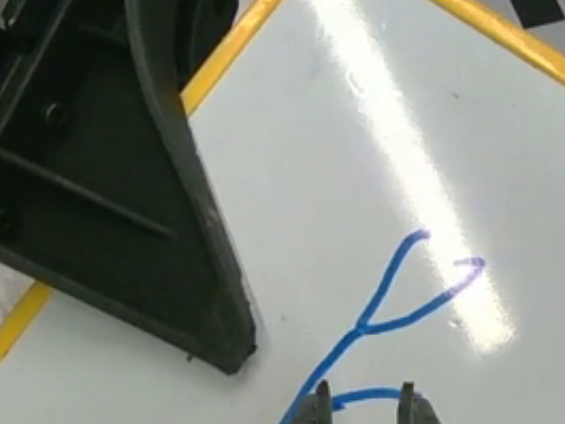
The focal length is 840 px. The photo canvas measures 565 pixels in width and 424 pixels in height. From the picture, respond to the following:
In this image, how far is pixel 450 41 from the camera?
215 mm

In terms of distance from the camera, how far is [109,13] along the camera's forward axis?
0.23m

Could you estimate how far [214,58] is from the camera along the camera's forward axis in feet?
0.76

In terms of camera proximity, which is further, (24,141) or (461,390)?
(24,141)

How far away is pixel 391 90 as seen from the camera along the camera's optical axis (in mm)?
216

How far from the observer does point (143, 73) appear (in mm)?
218

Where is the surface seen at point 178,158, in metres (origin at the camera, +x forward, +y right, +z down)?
(0.213, -0.025, -0.013)

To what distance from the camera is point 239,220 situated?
21.8cm

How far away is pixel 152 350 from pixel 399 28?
10.4cm

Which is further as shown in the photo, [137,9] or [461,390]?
[137,9]

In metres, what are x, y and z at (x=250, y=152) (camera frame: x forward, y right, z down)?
(0.222, -0.008, -0.015)

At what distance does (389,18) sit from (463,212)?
5.5 centimetres

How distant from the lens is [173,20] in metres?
0.24

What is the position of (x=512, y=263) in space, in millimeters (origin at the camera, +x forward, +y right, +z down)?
(199, 56, 12)

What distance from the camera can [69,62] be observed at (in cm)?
22.5

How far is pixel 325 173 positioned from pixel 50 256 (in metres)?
0.07

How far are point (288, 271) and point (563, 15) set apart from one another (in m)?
0.48

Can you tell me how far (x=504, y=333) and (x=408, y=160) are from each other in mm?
50

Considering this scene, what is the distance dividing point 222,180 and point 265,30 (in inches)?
1.65

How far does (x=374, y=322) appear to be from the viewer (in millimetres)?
202
